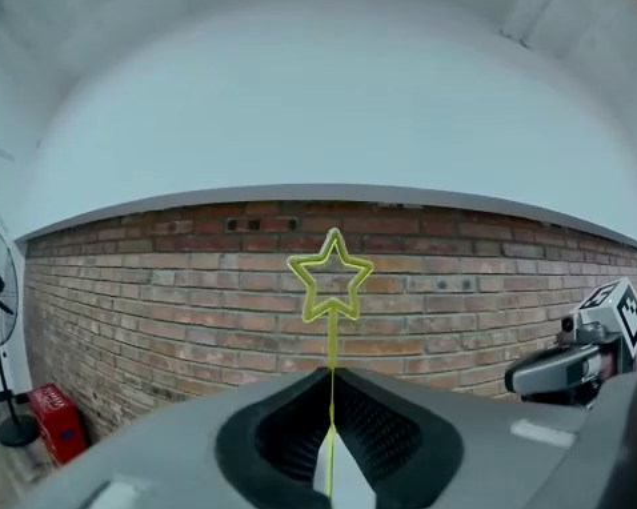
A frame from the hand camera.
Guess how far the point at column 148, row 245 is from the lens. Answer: The distance between the lens and the point at column 148, row 245 is 61.7 cm.
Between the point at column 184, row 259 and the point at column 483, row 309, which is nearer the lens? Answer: Comparing how far the point at column 483, row 309 and the point at column 184, row 259 are from the camera, the nearer is the point at column 483, row 309.
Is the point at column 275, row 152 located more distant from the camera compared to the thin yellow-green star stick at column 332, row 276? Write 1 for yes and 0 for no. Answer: 0
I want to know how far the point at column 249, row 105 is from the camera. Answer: Judging by eye, the point at column 249, row 105 is 51.8 cm from the camera.
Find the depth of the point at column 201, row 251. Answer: Looking through the camera, the point at column 201, row 251 is about 59.4 cm away.
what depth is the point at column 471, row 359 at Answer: The point at column 471, row 359 sits 47.3 cm from the camera.
